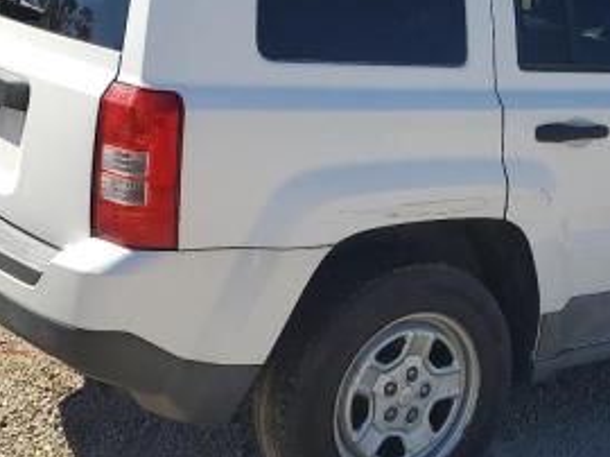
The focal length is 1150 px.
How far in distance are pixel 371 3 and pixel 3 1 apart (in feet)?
4.12

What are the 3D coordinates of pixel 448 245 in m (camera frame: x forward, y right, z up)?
(3.66, 0.46, -0.06)

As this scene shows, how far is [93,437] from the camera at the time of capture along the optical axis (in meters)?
4.23

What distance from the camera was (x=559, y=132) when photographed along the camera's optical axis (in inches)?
142

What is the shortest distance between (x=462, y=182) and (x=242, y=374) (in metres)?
0.85

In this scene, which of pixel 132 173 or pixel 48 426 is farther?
pixel 48 426

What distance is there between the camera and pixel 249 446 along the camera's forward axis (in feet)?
13.8

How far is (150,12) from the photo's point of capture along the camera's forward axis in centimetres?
307

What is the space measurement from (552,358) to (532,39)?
1.11m

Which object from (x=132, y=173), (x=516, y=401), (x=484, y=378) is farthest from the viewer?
(x=516, y=401)

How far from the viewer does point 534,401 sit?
184 inches

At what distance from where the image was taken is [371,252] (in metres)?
3.52

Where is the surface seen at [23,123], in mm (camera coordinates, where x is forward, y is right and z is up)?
(3450, -802, 307)

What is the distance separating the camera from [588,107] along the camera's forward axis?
3696 mm

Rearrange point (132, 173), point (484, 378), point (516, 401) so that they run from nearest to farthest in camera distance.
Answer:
point (132, 173), point (484, 378), point (516, 401)

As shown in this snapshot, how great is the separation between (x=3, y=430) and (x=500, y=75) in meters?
2.14

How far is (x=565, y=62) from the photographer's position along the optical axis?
12.2 ft

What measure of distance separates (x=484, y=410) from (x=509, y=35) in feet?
4.06

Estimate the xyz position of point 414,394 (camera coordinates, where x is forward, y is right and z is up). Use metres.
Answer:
(3.71, 0.35, -0.53)

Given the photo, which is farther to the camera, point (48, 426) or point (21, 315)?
point (48, 426)

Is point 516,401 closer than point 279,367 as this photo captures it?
No

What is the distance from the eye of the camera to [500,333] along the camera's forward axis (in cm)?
373

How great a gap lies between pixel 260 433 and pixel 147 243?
79 cm
